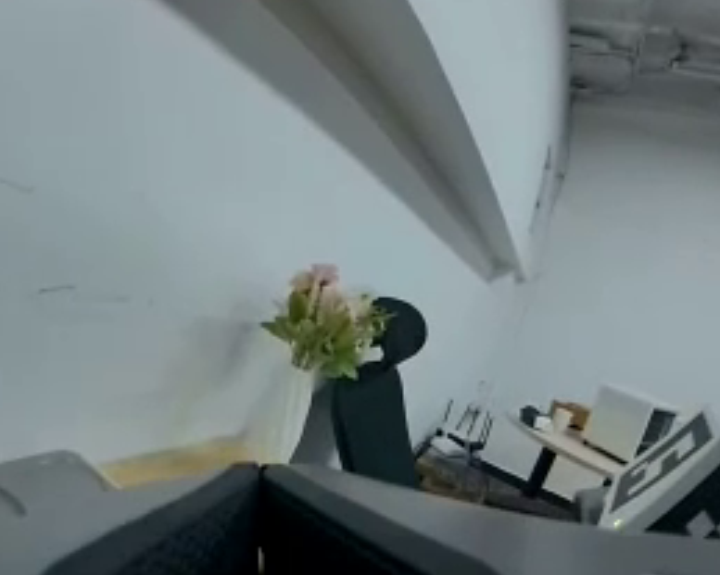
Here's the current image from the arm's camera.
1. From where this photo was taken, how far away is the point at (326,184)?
about 801 mm
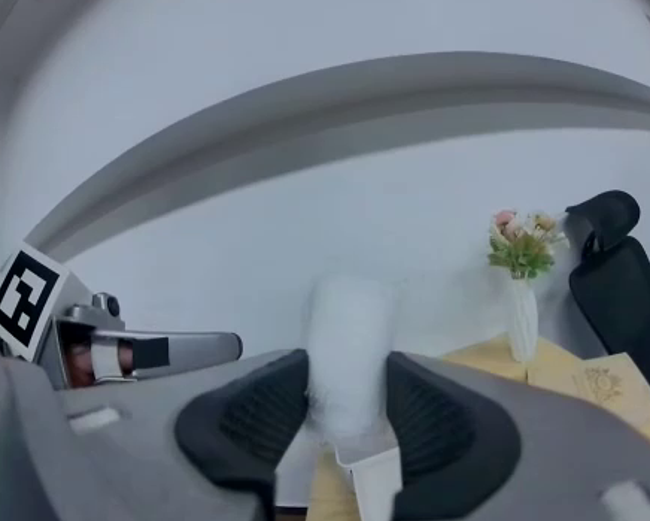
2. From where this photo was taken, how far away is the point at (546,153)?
about 489 mm
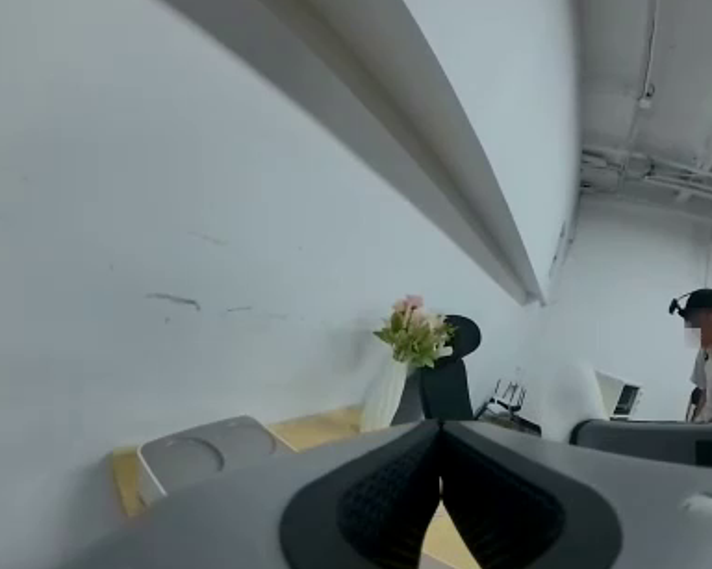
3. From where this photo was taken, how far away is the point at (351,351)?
about 741 mm
